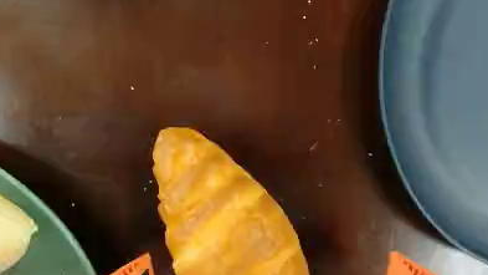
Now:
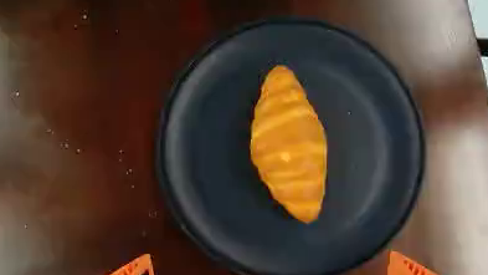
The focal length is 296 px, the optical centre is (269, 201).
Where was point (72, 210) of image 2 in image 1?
[214, 82]
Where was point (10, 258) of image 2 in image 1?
[100, 135]
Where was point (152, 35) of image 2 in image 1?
out of view
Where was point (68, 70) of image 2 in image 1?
out of view
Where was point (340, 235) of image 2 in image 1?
out of view
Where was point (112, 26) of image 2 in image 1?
out of view
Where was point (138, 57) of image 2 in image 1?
out of view
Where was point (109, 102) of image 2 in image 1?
out of view
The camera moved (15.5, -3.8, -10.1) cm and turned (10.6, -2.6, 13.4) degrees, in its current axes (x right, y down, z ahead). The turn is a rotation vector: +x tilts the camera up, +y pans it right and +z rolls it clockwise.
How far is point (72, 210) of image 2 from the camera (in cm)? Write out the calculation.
In image 1: (214, 82)
Lens distortion: small
With the camera's turn undone = (214, 82) rotated by (-10.6, 2.6, -13.4) degrees = (212, 155)
Disparity in x = 212 - 72 = 140 px
Pixels from centre = 212 - 269 = -57 px
Depth = (focal length * move right - pixels from centre * move ahead) / disparity = (296 * 15.5 - (-57) * (-10.1)) / 140 = (4588 - 575.7) / 140 = 4012.3 / 140 = 28.7 cm
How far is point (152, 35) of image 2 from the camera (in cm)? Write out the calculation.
In image 1: out of view, so can't triangulate
Estimated depth: about 29.8 cm
